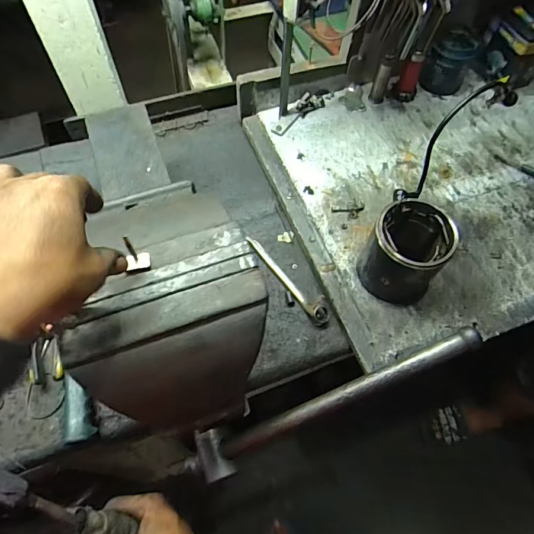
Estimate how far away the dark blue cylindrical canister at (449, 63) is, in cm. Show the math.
Endpoints: (465, 31), (431, 94)
Real size ≈ 15.1 cm
Size in pixels = √((465 − 431)² + (94 − 31)²) = 72 px
Focal length ≈ 400 px
Depth = focal length × real size ÷ size in pixels = 400 × 15.1 ÷ 72 = 83.9 cm
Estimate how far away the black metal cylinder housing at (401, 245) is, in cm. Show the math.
Endpoints: (437, 207), (374, 296)
Real size ≈ 16.6 cm
Size in pixels = √((437 − 374)² + (296 − 207)²) = 109 px
Depth = focal length × real size ÷ size in pixels = 400 × 16.6 ÷ 109 = 60.9 cm
